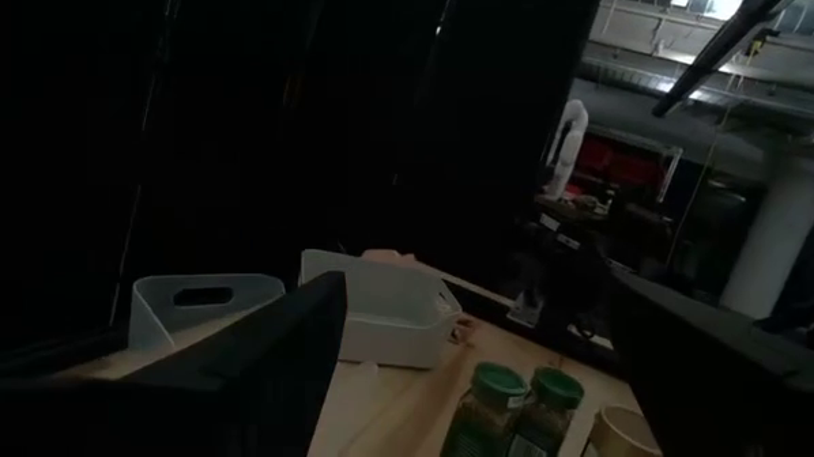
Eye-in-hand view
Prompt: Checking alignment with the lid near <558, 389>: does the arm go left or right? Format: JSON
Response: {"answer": "right"}

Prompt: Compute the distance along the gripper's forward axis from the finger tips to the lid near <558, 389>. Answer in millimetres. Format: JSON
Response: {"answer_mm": 199}

